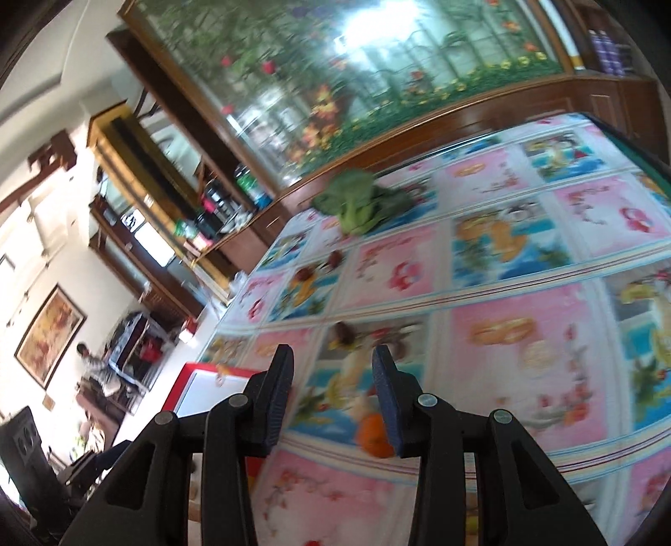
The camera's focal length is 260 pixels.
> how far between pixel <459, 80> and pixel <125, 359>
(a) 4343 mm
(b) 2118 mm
a
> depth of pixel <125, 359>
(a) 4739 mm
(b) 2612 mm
b
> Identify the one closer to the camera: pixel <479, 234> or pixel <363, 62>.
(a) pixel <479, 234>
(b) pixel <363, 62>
a
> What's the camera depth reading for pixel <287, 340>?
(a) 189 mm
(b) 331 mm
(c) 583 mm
b
